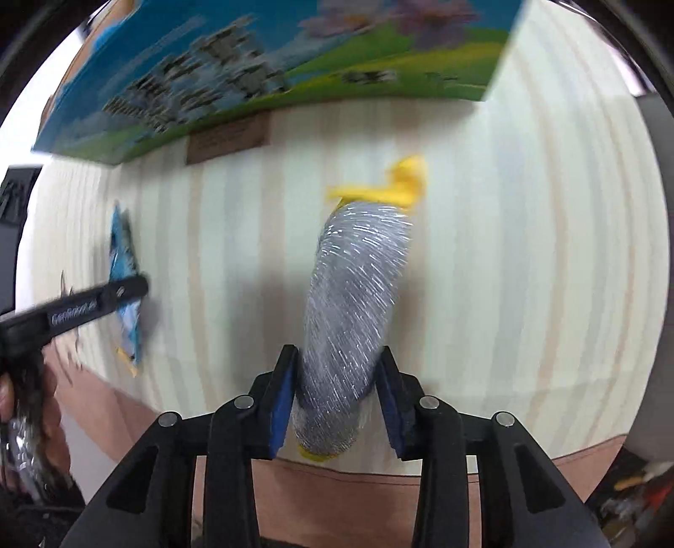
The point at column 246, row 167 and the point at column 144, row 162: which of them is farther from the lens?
point at column 144, row 162
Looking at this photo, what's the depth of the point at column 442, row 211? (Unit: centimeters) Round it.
12
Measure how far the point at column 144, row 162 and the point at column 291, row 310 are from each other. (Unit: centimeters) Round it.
19
